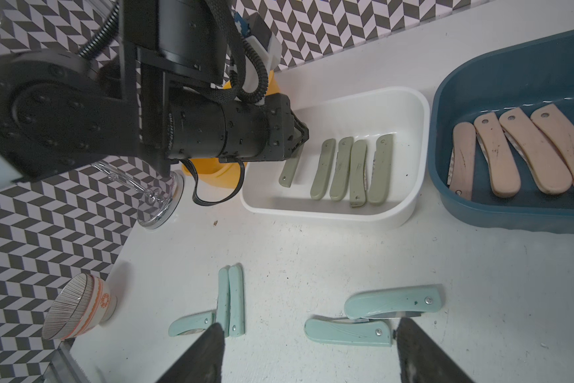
How far is the blue box at x=479, y=86 laterally from where the fingertips are? Tell me briefly. -> 19.8 centimetres to the right, approximately.
Please state the horizontal and vertical adjustment that aligns the gripper's axis with the white box at x=409, y=138. Answer in a sentence. -> The offset is 15.3 centimetres to the right and 2.9 centimetres up.
How far ahead of your fingertips is the blue box at x=479, y=86, counting only the way the gripper faces? Tell me briefly. -> 21.2 centimetres more.
If the end effector travels 7 centimetres straight along where it's pointed, does it stop short of the mint trio at x=235, y=300? Return a boolean. -> True
Compute the lateral displacement of the mint trio at x=235, y=300 from the center of the fingertips. Tell me briefly. -> Around 8.6 centimetres to the left.
